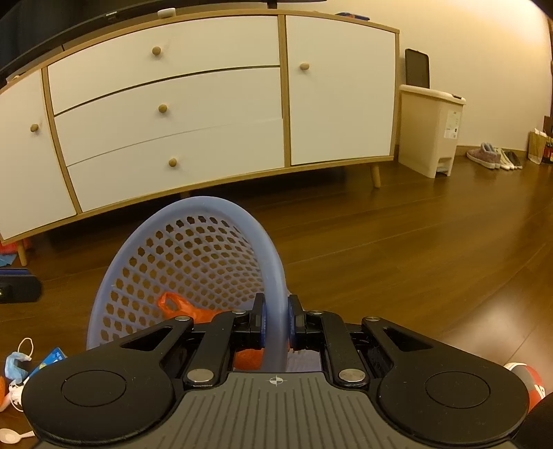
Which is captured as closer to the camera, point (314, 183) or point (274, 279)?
point (274, 279)

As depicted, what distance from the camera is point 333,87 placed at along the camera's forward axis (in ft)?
1.984

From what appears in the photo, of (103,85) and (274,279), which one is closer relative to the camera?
(274,279)

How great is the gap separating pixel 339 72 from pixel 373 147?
0.879 ft

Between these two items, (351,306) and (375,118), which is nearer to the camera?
(351,306)

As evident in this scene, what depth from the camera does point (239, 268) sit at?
21.9cm

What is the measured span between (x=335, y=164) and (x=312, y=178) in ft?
0.663

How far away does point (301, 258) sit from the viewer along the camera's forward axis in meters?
0.571

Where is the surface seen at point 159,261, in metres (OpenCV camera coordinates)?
(-0.116, 0.021, 0.236)

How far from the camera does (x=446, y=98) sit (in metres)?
0.739

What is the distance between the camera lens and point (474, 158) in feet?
4.009

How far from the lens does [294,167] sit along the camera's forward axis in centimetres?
71.0

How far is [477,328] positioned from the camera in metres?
0.361

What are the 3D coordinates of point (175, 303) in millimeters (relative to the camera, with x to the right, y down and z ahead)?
(-103, 66, 245)

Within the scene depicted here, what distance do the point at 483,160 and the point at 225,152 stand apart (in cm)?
154.7

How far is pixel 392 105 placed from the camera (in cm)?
68.0

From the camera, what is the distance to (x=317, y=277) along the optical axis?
521 millimetres

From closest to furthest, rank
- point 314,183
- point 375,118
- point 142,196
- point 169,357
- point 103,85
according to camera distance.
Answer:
1. point 169,357
2. point 103,85
3. point 142,196
4. point 375,118
5. point 314,183

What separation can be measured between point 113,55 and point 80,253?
0.571 m

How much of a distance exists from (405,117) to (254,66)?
0.774 metres

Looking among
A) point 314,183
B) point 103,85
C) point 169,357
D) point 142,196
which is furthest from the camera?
point 314,183

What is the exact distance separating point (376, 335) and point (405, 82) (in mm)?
1256

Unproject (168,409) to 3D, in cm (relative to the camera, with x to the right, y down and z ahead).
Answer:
(-2.4, 3.7, 4.4)
